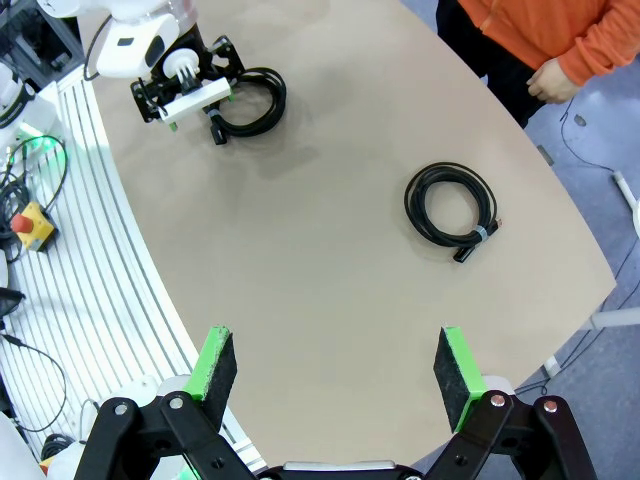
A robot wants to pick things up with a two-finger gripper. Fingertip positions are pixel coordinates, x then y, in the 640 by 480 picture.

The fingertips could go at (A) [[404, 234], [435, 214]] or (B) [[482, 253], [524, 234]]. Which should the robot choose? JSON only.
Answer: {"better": "A", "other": "misses"}

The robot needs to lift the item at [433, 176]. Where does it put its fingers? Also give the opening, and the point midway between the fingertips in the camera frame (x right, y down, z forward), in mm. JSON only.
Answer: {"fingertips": [[416, 250], [451, 223]], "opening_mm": 65, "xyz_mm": [151, -15, 472]}

